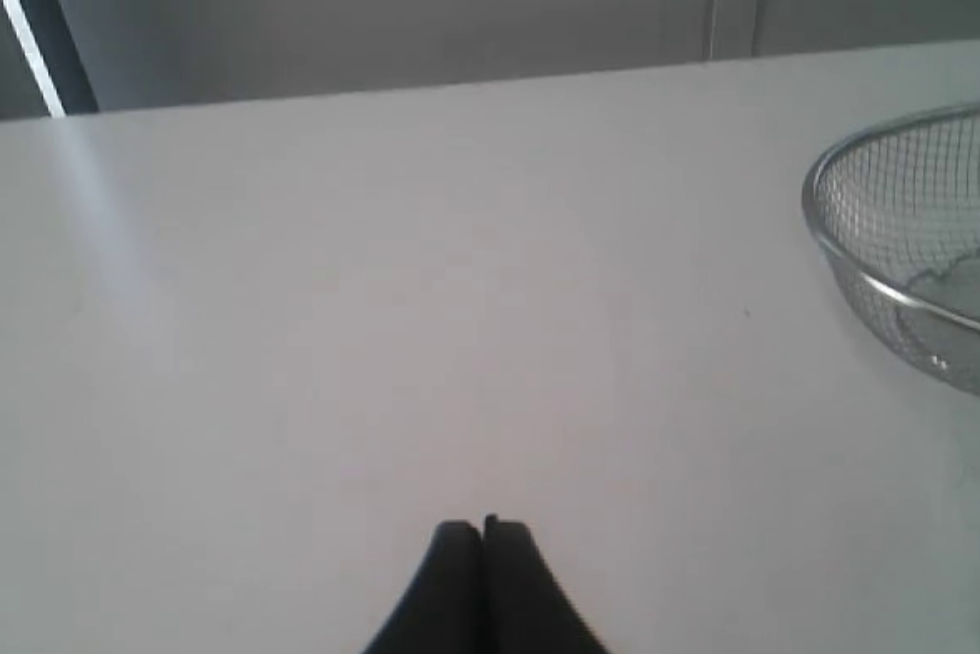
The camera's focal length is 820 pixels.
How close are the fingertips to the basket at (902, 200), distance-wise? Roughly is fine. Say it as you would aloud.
four hundred twenty-eight millimetres
